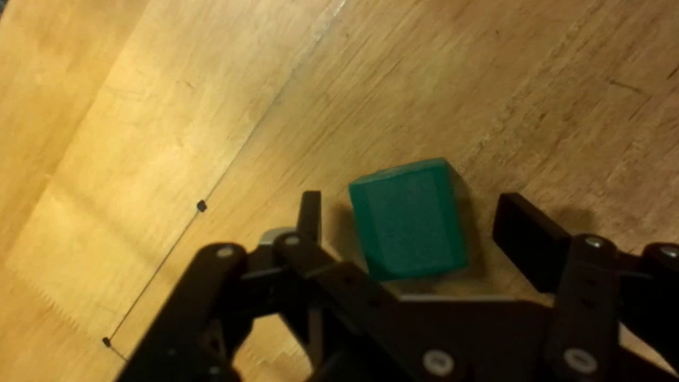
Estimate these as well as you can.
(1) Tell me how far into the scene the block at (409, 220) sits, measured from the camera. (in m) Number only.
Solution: 0.158
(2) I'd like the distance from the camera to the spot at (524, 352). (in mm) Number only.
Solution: 79
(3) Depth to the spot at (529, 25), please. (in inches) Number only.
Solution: 6.5
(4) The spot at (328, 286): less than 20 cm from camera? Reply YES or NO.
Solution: YES
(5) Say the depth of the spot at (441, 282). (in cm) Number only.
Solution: 18.4
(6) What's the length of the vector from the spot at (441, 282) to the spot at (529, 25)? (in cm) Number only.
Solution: 11.9
